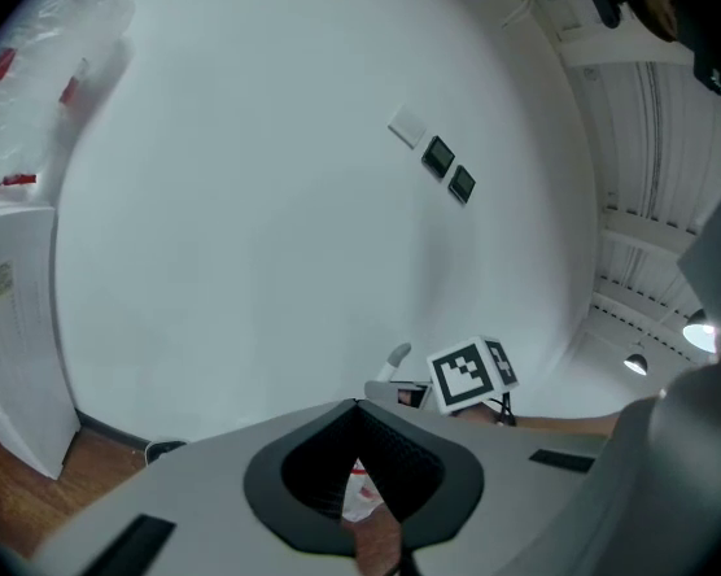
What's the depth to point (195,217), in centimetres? about 32.4 centimetres
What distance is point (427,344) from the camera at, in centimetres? about 71.6 centimetres
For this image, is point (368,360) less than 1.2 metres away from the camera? yes
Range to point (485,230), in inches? about 25.6 inches
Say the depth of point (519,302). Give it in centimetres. about 95.1 centimetres
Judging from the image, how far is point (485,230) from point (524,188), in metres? about 0.360 metres
